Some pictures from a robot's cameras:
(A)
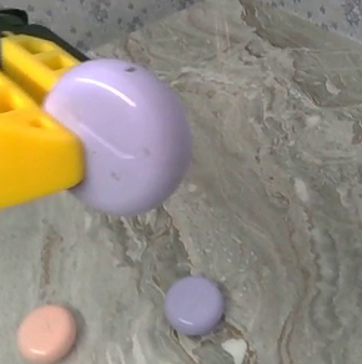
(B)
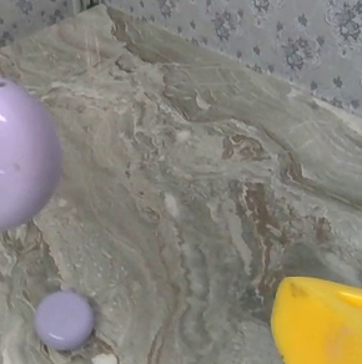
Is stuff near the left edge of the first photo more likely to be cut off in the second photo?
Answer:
Yes.
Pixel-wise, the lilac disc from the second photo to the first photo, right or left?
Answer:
Right.
